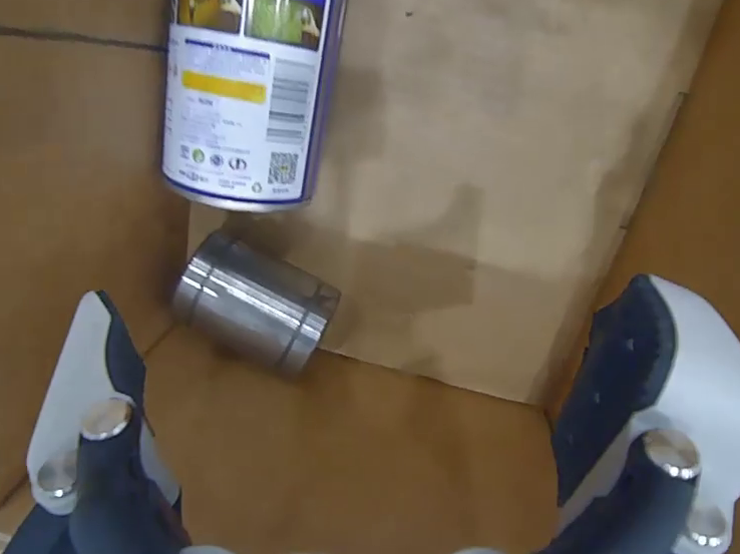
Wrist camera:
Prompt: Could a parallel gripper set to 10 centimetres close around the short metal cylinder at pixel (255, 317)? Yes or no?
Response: yes

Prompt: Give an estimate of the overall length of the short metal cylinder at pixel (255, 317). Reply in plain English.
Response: The real-world length of the short metal cylinder at pixel (255, 317) comes to approximately 6.9 centimetres.

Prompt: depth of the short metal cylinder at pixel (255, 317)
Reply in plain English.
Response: Looking through the camera, the short metal cylinder at pixel (255, 317) is about 21.6 centimetres away.

